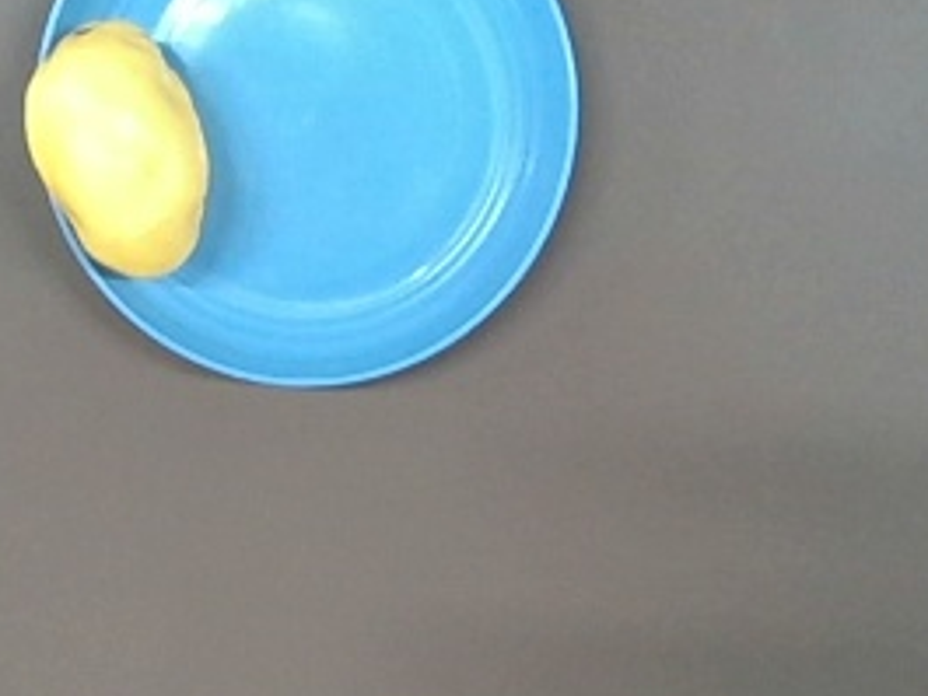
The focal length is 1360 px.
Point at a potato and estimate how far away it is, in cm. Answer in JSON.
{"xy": [117, 148], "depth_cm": 46.1}
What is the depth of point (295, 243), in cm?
53.1
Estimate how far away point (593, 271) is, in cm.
53.5
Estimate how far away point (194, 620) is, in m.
0.577
